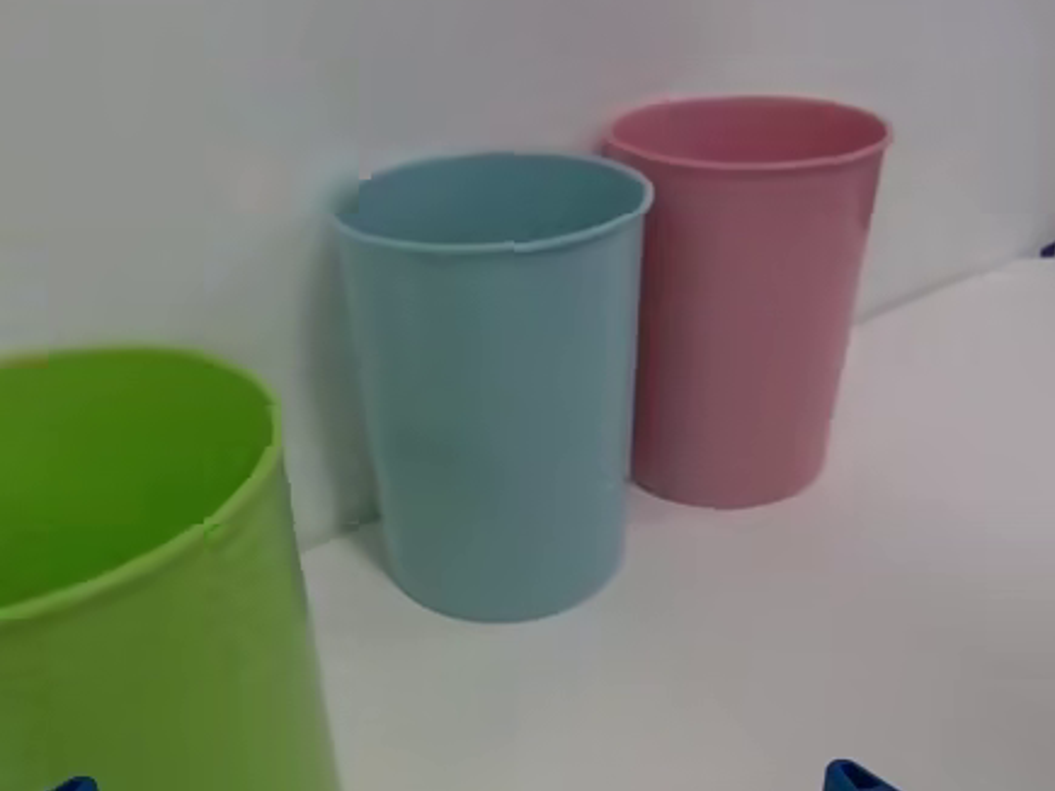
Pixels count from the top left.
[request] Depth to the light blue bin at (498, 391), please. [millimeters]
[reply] 462 millimeters.
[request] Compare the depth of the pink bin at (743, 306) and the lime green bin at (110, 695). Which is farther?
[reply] The pink bin.
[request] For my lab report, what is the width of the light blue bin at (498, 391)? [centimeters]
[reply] 14.9 centimeters.
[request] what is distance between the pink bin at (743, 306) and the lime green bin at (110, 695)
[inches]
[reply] 16.5 inches.
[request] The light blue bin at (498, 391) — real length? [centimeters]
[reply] 26.8 centimeters.
